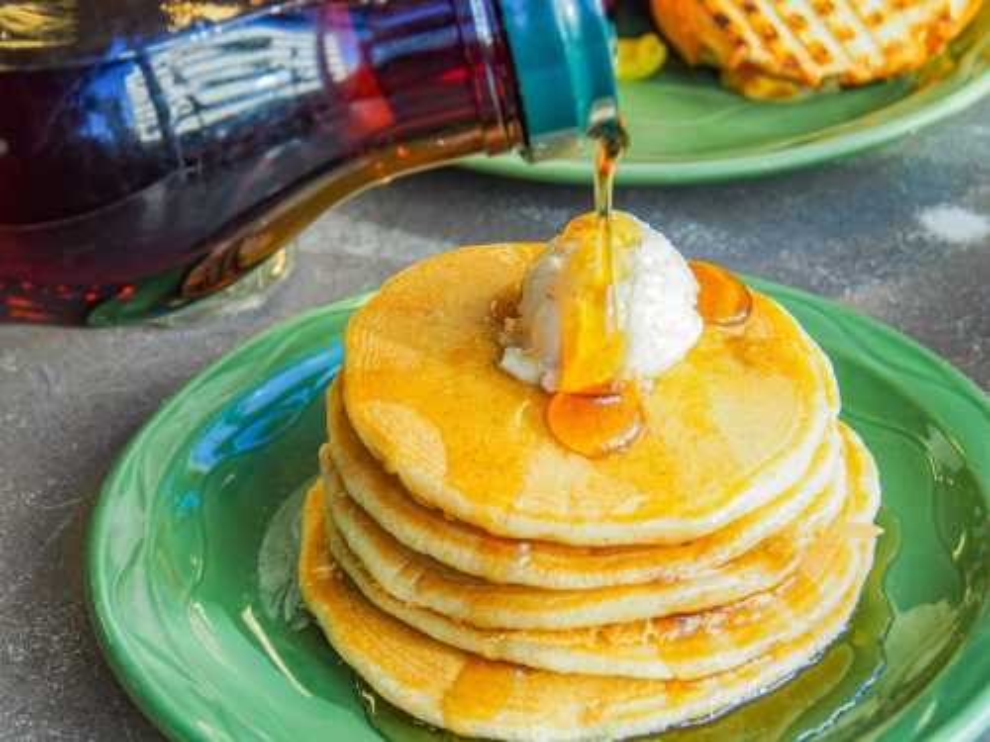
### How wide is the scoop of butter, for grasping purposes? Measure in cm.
Around 4.1 centimeters across.

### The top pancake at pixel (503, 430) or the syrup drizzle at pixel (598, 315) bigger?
The top pancake, at its longest.

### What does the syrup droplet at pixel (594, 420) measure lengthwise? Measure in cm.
It's 2.3 centimeters long.

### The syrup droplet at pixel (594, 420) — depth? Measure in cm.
That's 51.9 centimeters.

